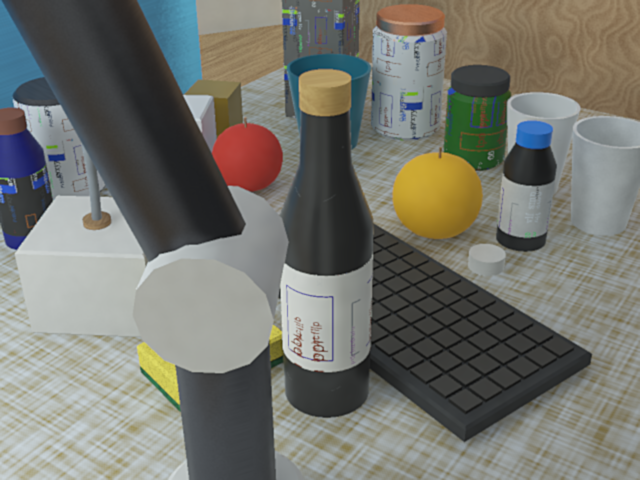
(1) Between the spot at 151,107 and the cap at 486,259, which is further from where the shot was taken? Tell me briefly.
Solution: The cap at 486,259 is farther.
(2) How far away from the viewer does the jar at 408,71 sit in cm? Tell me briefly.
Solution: 93.3 cm or so.
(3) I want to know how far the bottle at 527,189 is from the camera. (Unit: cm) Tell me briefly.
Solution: 74.0 cm from the camera.
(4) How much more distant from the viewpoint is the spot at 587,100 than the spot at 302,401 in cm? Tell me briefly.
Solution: My estimate is 56.6 cm.
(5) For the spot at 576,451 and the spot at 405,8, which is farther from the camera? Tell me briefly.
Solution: The farther one is the spot at 405,8.
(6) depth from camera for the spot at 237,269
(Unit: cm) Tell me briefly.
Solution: Maybe 36.9 cm.
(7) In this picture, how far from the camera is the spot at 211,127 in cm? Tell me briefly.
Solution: 91.2 cm from the camera.
